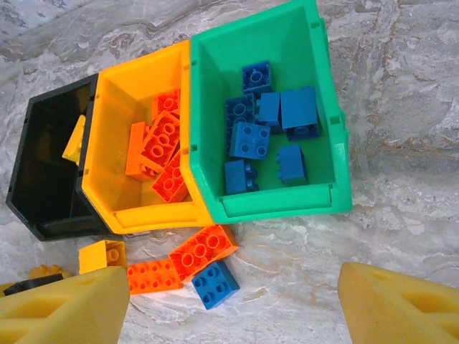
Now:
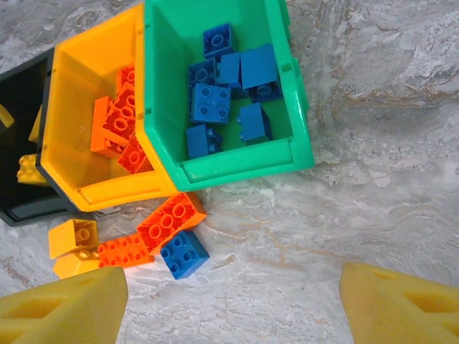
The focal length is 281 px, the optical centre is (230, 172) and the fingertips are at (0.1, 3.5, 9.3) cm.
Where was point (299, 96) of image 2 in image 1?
[345, 147]
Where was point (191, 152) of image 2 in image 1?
[229, 186]
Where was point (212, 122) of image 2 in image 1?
[251, 159]
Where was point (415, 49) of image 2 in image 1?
[452, 101]
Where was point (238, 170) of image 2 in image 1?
[276, 209]
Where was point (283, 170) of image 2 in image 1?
[321, 212]
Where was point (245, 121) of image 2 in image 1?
[284, 161]
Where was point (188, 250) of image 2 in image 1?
[221, 281]
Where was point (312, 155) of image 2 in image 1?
[351, 200]
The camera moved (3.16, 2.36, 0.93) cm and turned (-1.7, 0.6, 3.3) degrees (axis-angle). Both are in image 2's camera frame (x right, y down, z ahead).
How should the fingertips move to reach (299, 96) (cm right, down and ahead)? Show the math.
In image 1: (345, 147)
Lens distortion: small
Without the rotation = (345, 147) rotated by (1.7, -0.6, -3.3) degrees = (340, 132)
Shift in x = 340 - 299 = 41 px
Pixels from centre = 340 - 230 = 110 px
Depth = (focal length * move right - pixels from centre * move ahead) / shift = (281 * 3.16 - 110 * 0.93) / 41 = (887.96 - 102.3) / 41 = 785.66 / 41 = 19.2 cm
Right of the camera = (x - centre x) * depth / focal length = (299 - 230) * 19.2 / 281 = 4.7 cm
Down from the camera = (y - centre y) * depth / focal length = (96 - 172) * 19.2 / 281 = -5.2 cm
Offset = (right, down, depth) - fingertips = (4.7, -5.2, 19.2) - (0.1, 3.5, 9.3) = (4.6, -8.7, 9.9) cm
Between the fingers? no
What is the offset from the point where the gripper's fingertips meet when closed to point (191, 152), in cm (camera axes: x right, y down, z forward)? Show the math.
In image 1: (229, 186)
Lens distortion: small
Without the rotation = (229, 186) rotated by (1.7, -0.6, -3.3) degrees = (227, 178)
Shift in x = 227 - 191 = 36 px
Pixels from centre = 227 - 230 = -3 px
Depth = (focal length * move right - pixels from centre * move ahead) / shift = (281 * 3.16 - (-3) * 0.93) / 36 = (887.96 - (-2.79)) / 36 = 890.75 / 36 = 24.7 cm
Right of the camera = (x - centre x) * depth / focal length = (191 - 230) * 24.7 / 281 = -3.4 cm
Down from the camera = (y - centre y) * depth / focal length = (152 - 172) * 24.7 / 281 = -1.8 cm
Offset = (right, down, depth) - fingertips = (-3.4, -1.8, 24.7) - (0.1, 3.5, 9.3) = (-3.5, -5.3, 15.4) cm
Between the fingers? no
